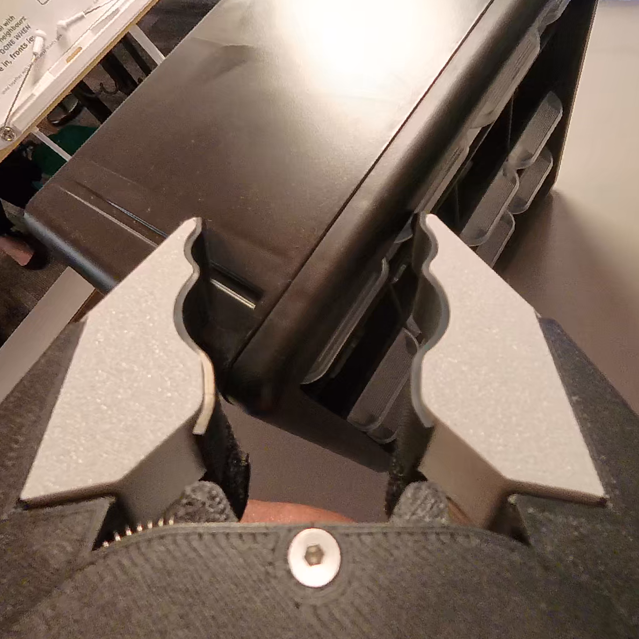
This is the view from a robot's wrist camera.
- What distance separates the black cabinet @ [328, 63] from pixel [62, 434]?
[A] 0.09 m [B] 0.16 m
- B
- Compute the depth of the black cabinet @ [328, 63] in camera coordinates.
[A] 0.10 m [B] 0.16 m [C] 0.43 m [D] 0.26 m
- B
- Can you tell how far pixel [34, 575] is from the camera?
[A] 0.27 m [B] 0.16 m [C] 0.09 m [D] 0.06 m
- D
